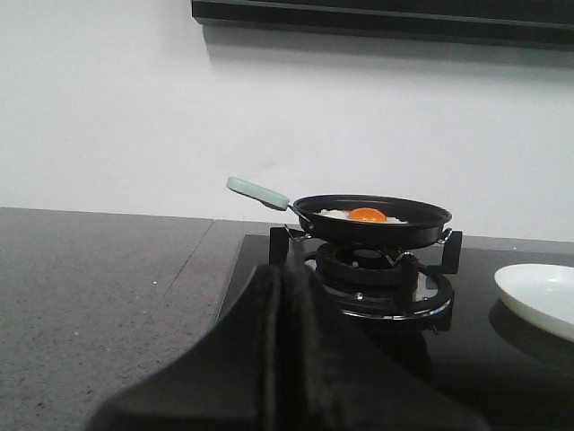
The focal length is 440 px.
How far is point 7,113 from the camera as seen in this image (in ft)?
2.292

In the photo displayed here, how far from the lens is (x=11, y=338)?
0.341 metres

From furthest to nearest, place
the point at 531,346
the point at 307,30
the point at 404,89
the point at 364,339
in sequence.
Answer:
the point at 404,89 → the point at 307,30 → the point at 531,346 → the point at 364,339

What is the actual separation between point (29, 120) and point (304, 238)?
1.717 ft

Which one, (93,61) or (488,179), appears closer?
(93,61)

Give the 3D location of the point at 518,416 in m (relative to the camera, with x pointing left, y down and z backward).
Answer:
(-0.145, 0.139, -0.279)

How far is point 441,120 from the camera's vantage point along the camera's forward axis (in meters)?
0.715

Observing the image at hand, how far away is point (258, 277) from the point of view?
11.4 cm

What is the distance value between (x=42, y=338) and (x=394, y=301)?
299mm

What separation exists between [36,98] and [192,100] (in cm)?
24.2

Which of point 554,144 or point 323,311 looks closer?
point 323,311

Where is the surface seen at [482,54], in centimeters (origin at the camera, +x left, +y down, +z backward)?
(-30.3, -22.0, -69.2)

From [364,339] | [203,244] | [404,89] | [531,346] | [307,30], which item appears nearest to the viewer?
[364,339]

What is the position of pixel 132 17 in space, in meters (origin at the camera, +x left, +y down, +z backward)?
(0.235, -0.269, -0.671)

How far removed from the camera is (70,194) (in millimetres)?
730

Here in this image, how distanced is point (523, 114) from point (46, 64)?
75.5 centimetres

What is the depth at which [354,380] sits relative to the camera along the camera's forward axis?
0.066 metres

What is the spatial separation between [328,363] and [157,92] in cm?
68.7

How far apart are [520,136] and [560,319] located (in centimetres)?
43.2

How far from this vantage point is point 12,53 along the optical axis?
2.226 ft

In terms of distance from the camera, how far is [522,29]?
0.656 m

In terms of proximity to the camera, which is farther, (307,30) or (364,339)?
(307,30)

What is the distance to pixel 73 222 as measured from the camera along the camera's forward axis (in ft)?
2.196
